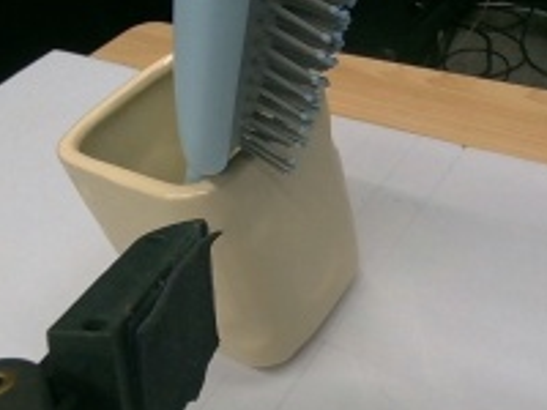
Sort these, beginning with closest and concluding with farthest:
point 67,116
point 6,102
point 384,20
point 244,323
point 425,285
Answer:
point 244,323 < point 425,285 < point 67,116 < point 6,102 < point 384,20

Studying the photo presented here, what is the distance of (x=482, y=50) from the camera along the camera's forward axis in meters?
1.64

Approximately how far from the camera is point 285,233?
0.22 m

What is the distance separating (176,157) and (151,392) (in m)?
0.20

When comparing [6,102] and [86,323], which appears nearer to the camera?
[86,323]

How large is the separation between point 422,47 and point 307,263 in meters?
1.47

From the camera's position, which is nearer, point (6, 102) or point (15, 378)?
point (15, 378)

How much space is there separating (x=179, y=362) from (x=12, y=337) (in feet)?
0.86

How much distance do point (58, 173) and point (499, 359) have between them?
1.020ft

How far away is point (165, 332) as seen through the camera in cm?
8.2

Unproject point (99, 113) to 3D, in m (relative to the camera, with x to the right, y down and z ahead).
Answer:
(-0.066, -0.035, 0.246)

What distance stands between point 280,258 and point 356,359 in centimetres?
6.8

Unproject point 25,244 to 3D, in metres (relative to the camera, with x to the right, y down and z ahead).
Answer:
(-0.144, 0.024, 0.372)

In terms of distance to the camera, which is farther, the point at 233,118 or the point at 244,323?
the point at 244,323

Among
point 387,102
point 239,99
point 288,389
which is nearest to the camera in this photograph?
point 239,99

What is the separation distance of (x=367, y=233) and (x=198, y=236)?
0.718 feet

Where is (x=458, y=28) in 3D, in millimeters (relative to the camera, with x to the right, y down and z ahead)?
(549, -523, 1738)

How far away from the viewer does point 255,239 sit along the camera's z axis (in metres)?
0.21

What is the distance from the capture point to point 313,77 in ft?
0.51

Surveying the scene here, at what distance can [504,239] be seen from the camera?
0.925 ft

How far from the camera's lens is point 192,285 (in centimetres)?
9.2

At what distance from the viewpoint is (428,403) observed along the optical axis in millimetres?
230

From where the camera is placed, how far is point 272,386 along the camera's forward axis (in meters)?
0.26
